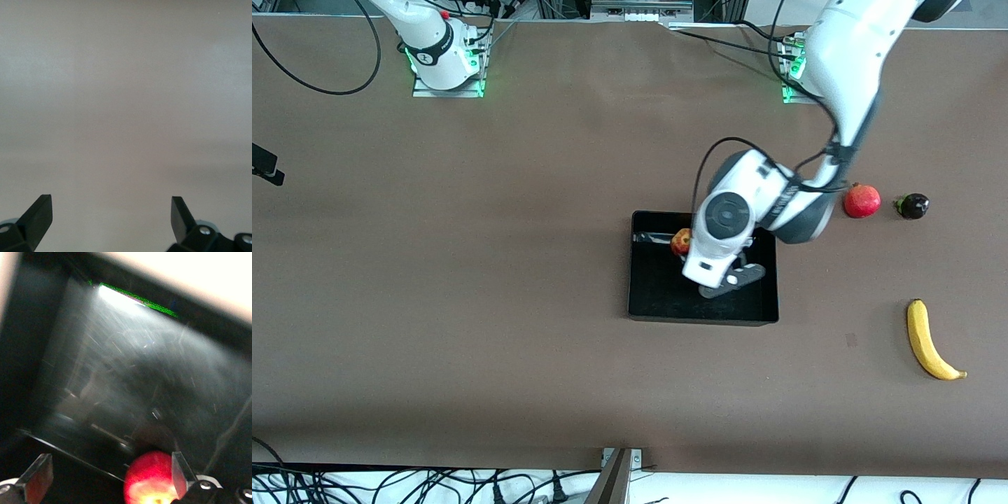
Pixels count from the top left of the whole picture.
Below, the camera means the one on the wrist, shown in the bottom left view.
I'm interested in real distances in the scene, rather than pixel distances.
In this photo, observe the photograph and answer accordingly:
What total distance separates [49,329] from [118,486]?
0.220 metres

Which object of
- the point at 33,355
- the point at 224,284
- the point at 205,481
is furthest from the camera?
the point at 33,355

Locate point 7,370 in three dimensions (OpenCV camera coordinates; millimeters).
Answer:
(-121, -7, 206)

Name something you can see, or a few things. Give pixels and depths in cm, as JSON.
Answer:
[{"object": "apple", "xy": [150, 480], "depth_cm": 21.7}]

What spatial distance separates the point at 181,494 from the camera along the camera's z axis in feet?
0.398

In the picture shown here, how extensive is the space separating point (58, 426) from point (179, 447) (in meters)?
0.160

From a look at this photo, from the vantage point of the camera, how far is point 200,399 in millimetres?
237

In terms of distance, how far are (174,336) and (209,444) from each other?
13.9 cm

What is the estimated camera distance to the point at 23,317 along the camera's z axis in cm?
19.5

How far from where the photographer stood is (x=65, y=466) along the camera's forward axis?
0.265 m

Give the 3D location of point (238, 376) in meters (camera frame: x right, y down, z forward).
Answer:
(0.126, -0.001, 0.227)

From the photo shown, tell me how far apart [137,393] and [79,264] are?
155 mm

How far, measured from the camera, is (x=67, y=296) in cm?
23.2

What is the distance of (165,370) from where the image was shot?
23.5 cm

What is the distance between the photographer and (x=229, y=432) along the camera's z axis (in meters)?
0.242

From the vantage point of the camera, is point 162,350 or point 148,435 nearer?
point 162,350

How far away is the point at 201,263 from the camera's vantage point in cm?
20.7

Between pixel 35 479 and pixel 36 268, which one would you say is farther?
pixel 36 268
